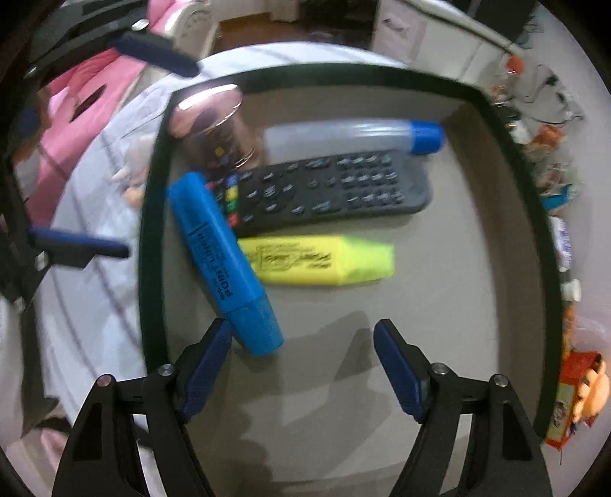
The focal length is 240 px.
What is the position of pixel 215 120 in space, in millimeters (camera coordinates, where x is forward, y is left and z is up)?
(98, 44, 71)

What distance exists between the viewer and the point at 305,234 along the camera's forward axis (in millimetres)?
136

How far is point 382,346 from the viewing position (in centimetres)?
10.0

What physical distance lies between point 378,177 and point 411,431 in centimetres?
16.4

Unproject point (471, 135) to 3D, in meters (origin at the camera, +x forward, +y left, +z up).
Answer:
(0.130, -0.134, 0.099)

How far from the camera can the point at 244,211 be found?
0.13m

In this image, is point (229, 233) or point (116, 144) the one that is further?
point (116, 144)

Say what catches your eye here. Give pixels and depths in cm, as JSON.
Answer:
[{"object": "blue highlighter marker", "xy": [225, 263], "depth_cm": 10.7}]

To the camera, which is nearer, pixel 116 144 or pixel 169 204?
pixel 169 204

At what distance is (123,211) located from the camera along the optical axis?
14.5 cm

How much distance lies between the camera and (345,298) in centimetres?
13.1

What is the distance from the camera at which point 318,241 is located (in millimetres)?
121

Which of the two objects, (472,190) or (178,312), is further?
(472,190)

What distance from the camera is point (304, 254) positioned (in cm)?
12.1

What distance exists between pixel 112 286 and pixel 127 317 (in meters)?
0.03

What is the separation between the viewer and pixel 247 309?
108 millimetres

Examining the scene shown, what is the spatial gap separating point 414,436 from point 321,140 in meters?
0.20

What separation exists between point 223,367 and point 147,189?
106 mm
